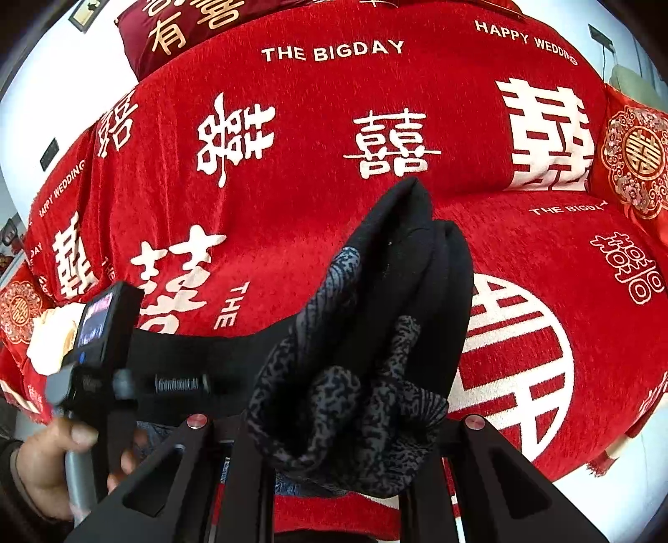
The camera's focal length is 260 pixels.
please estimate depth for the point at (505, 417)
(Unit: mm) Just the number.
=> 163
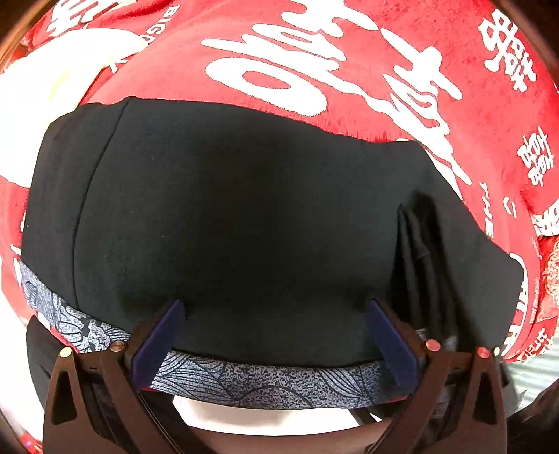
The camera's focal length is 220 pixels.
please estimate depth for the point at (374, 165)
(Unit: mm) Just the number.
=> 142
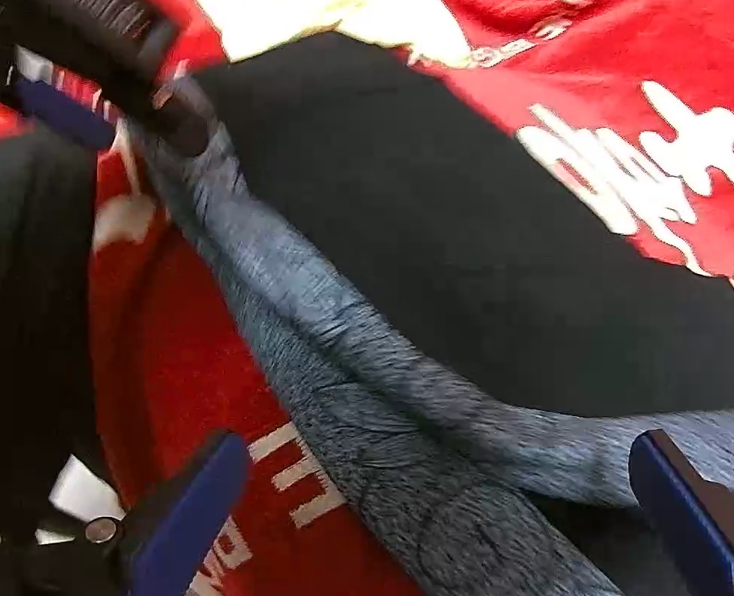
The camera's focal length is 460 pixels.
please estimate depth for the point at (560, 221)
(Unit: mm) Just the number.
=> 227
